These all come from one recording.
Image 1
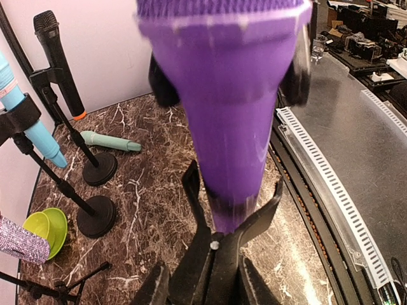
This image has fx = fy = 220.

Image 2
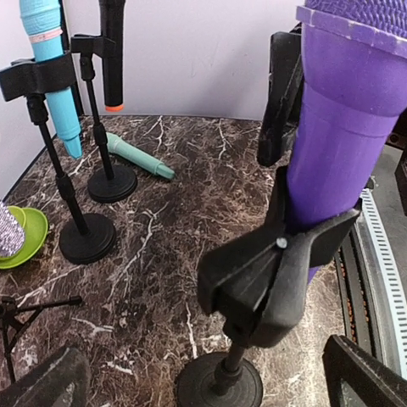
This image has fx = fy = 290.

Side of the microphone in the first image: left.
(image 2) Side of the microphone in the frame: left.
